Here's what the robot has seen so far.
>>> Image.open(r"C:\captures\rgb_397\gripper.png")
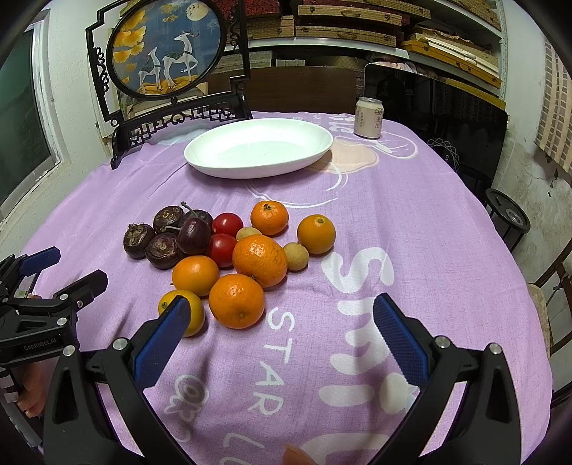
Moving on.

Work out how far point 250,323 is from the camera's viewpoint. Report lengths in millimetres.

144

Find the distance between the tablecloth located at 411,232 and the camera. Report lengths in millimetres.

217

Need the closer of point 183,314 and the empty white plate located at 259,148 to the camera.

point 183,314

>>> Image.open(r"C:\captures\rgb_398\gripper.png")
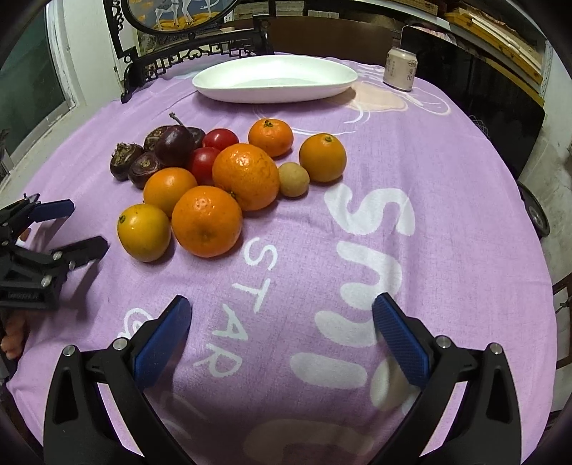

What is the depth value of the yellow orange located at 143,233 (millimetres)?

107

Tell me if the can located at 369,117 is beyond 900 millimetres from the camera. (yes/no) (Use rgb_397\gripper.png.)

no

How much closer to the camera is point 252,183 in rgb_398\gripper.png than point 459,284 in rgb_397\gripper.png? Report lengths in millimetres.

42

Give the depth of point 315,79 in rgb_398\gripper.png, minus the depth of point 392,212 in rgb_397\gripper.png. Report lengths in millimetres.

62

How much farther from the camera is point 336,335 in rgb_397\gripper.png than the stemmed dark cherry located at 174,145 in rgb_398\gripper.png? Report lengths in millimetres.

22

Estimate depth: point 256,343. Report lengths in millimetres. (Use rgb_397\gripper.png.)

148

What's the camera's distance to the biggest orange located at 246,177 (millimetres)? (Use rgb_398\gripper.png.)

120

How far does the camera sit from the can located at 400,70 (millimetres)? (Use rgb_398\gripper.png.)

294

